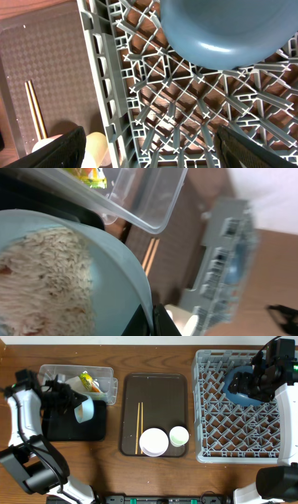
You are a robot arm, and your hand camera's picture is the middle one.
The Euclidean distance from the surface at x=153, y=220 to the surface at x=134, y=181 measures 11.5 cm.
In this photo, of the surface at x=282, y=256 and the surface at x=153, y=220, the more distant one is the surface at x=282, y=256.
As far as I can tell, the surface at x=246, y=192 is 67.2 cm from the camera.
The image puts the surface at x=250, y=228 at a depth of 69.1 cm.
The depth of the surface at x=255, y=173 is 54.3 cm.
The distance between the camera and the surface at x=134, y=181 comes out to 26.8 cm.
